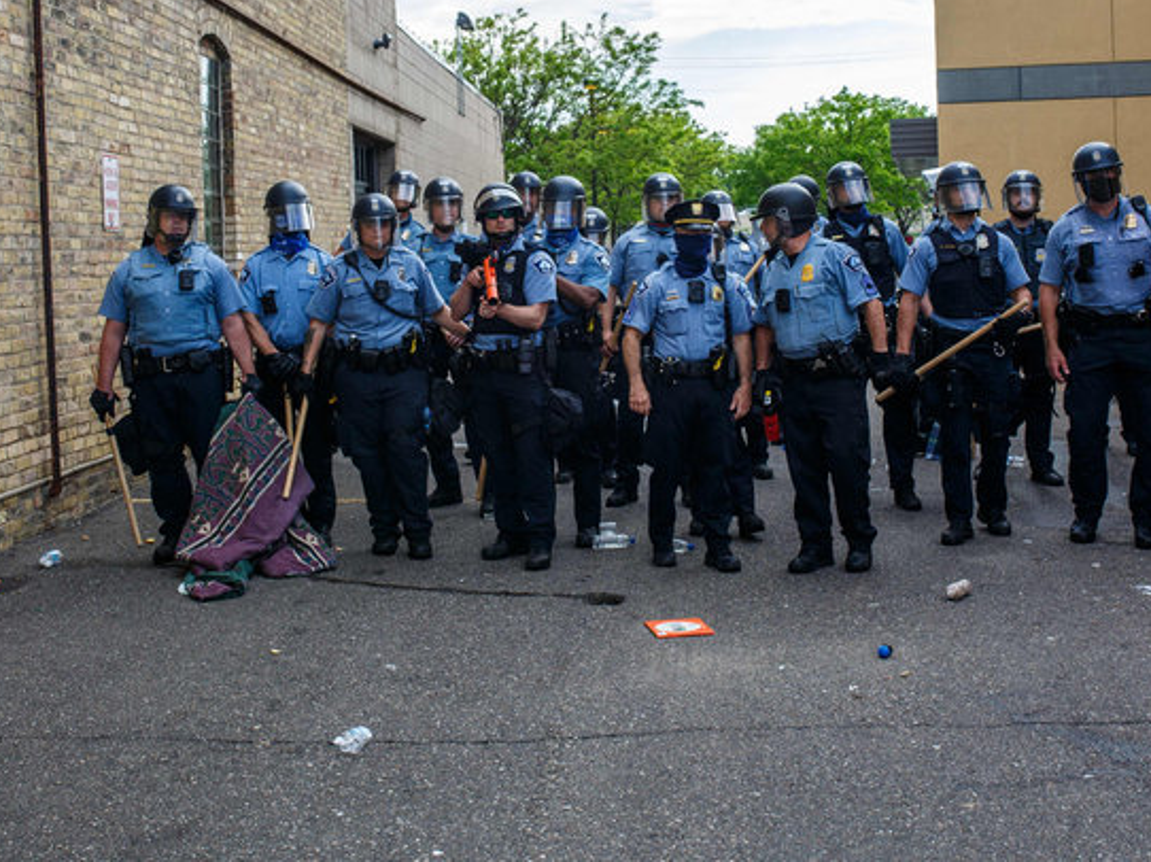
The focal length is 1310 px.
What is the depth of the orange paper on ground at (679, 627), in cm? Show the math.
Endpoints: (648, 630), (711, 627)
Actual size ≈ 28.5 cm
Size in the image = √((711 − 648)² + (630 − 627)²) = 63 px
Depth = focal length × actual size / size in the image = 1310 × 28.5 / 63 = 592.6 cm
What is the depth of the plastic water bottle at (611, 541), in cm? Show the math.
Endpoints: (594, 540), (634, 540)
Actual size ≈ 23.9 cm
Size in the image = 634 − 594 = 40 px
Depth = focal length × actual size / size in the image = 1310 × 23.9 / 40 = 782.7 cm
